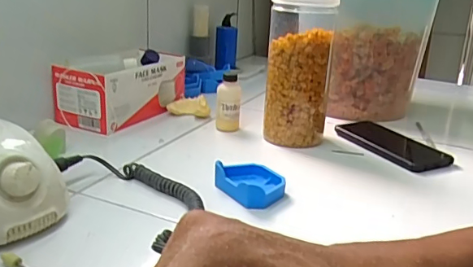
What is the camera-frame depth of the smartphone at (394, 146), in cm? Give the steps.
Opposite edges: (340, 125), (442, 167)
Physical size across the line of sight ~ 16.0 cm
Size in the image = sqrt((442 - 340)**2 + (167 - 125)**2) = 110 px
Focal length ~ 470 px
Distance = focal length * physical size / size in the image = 470 * 16.0 / 110 = 68.4 cm
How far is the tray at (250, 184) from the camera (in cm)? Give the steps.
Opposite edges: (214, 182), (285, 189)
Physical size across the line of sight ~ 7.8 cm
Size in the image = sqrt((285 - 214)**2 + (189 - 182)**2) = 71 px
Distance = focal length * physical size / size in the image = 470 * 7.8 / 71 = 51.6 cm
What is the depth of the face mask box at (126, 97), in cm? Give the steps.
Opposite edges: (53, 100), (185, 79)
Physical size across the line of sight ~ 21.4 cm
Size in the image = sqrt((185 - 53)**2 + (100 - 79)**2) = 134 px
Distance = focal length * physical size / size in the image = 470 * 21.4 / 134 = 75.1 cm
